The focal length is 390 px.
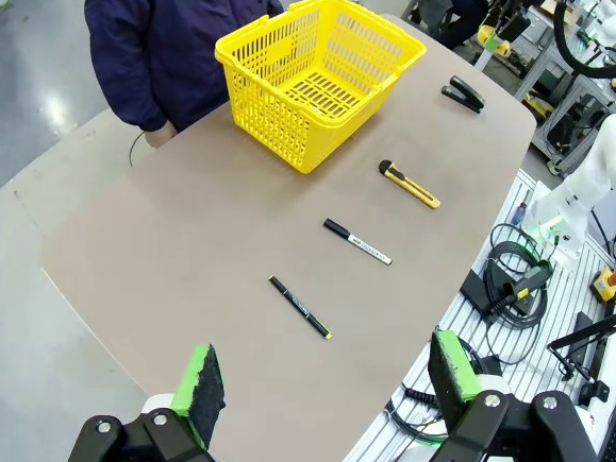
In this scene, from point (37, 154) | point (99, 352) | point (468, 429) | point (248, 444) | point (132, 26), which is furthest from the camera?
point (37, 154)

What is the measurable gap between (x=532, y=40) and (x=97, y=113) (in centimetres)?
369.0

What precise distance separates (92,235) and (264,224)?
29.9cm

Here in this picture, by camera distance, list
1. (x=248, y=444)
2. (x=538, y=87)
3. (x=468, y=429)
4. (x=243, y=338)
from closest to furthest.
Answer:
(x=468, y=429) → (x=248, y=444) → (x=243, y=338) → (x=538, y=87)

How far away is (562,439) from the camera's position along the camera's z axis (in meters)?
0.070

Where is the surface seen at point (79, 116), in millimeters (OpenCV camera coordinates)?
(-1221, -614, 1746)

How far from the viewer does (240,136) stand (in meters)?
0.728

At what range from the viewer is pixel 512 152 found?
2.915ft

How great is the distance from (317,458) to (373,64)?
75.4 centimetres

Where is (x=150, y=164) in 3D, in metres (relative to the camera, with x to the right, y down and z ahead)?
(-0.289, -0.123, 0.662)

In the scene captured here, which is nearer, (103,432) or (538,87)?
(103,432)

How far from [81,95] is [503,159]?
2081 millimetres

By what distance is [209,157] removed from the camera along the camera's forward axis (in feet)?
2.271

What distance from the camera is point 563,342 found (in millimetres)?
690

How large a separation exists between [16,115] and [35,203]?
678 millimetres

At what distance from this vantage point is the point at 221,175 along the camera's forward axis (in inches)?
26.83

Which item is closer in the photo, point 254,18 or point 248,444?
point 248,444

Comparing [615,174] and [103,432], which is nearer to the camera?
[103,432]

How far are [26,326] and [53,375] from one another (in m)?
0.243

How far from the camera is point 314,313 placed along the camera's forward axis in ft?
1.967

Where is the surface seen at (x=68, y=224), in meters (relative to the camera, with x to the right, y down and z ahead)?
(-0.414, -0.010, 0.578)

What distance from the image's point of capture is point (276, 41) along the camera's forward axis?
683 millimetres

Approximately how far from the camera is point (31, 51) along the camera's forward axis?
1911 mm
